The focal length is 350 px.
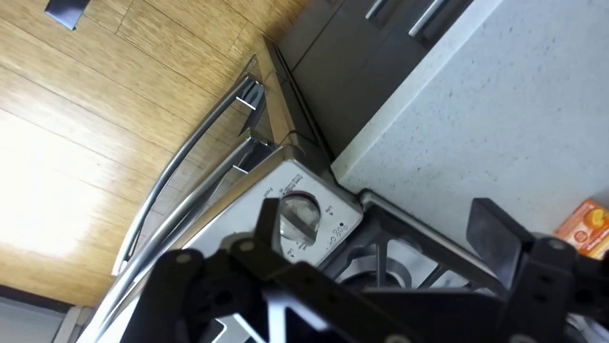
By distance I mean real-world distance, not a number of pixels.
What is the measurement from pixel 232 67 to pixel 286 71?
448mm

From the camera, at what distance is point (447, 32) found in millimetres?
351

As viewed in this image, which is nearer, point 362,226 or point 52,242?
point 362,226

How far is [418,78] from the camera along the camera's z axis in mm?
355

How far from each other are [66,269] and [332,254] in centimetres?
161.9

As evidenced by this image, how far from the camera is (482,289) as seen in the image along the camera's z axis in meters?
0.468

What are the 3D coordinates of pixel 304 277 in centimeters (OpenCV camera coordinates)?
(0.0, 2.8, 9.1)

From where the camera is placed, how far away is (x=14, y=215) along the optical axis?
1372 millimetres

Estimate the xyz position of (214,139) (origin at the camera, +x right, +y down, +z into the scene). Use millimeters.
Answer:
(-307, -108, 1194)

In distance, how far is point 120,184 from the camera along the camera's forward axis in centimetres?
137.9

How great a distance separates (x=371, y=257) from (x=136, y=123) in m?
1.079

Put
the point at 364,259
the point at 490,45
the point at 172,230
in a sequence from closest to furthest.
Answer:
the point at 490,45 → the point at 364,259 → the point at 172,230

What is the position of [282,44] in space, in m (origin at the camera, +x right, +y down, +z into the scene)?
(-0.070, -0.395, 1.093)

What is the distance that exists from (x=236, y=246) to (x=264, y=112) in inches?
25.34

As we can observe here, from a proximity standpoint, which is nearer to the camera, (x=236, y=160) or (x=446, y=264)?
(x=446, y=264)

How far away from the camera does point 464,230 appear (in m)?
0.463

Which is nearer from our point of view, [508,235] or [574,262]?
[574,262]

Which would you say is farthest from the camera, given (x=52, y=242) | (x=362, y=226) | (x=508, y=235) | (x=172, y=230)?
(x=52, y=242)

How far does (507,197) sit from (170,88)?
110.4cm

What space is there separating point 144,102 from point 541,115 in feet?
3.899

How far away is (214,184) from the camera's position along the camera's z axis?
523 millimetres

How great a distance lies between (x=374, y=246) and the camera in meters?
0.393

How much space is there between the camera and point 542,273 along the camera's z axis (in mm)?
92
